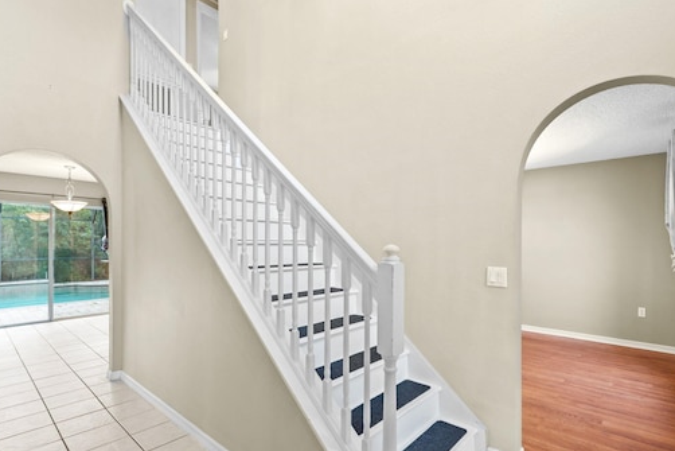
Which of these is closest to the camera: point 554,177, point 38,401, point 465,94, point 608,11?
point 608,11

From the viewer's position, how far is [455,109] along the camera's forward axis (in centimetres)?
218

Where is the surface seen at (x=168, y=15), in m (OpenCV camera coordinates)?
(-2.43, -3.07, 5.60)

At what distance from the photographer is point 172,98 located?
2.89 m

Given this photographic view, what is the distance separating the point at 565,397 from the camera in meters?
2.77

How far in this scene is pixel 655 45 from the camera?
4.96 feet

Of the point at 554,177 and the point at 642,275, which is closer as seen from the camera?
the point at 642,275

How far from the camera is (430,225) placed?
7.43 feet

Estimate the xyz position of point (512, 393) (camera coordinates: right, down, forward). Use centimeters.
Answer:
(101, 97, 188)

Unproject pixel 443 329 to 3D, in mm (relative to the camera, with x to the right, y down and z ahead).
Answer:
(695, 674, 2184)

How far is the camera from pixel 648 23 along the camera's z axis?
1532 millimetres

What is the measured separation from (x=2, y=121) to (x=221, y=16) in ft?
7.82

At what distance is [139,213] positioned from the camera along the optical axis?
313 centimetres

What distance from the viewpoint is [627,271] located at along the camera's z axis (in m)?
4.25

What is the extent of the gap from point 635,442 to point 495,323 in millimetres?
1377

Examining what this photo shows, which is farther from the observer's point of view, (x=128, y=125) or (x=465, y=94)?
(x=128, y=125)

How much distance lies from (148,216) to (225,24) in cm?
250

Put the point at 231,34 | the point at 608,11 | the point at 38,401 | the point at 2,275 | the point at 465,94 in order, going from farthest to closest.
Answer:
the point at 2,275, the point at 231,34, the point at 38,401, the point at 465,94, the point at 608,11

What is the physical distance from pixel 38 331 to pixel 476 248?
6542mm

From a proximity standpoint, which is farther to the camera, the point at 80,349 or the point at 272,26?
the point at 80,349

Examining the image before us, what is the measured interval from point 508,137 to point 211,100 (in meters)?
1.85

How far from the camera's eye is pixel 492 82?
6.65ft

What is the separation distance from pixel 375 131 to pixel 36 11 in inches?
117
